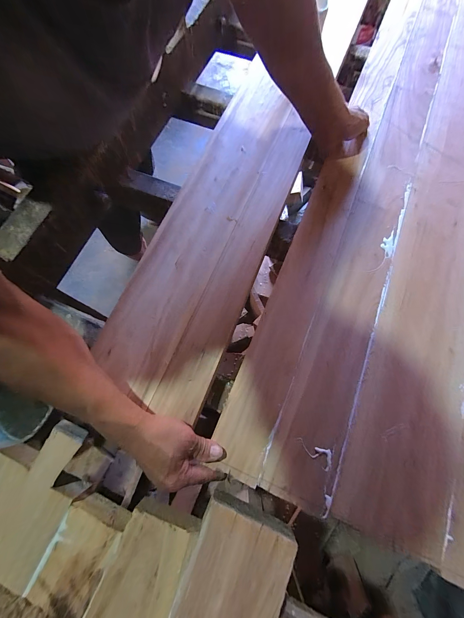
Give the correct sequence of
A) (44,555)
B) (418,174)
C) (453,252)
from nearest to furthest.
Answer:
(44,555), (453,252), (418,174)

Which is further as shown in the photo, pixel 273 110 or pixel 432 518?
pixel 273 110

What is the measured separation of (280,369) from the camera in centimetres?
38.5

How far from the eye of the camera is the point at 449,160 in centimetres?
51.3

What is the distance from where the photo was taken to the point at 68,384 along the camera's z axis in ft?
0.94

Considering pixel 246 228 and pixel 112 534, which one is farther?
pixel 246 228

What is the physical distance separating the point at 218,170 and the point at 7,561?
0.68 meters

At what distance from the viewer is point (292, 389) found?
0.38 m

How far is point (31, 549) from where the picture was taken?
32.3cm

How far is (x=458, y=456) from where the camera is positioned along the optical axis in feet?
1.16

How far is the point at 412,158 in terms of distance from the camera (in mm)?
519

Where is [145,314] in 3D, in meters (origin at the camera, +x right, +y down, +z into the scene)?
(-0.141, 0.009, 0.414)

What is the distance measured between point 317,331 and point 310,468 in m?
0.19

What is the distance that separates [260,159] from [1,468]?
0.67m

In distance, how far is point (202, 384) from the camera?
37.9cm

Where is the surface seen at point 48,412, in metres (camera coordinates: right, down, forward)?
(-0.521, 0.295, 0.715)

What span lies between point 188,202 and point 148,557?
21.26 inches

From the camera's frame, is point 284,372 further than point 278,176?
No

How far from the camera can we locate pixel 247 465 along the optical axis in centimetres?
34.6

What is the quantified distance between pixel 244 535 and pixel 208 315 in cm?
29.8

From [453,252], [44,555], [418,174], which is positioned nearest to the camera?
[44,555]

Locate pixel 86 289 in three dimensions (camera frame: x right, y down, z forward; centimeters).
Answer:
(-70.2, -9.4, 121.8)

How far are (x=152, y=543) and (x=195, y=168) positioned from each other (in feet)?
2.01
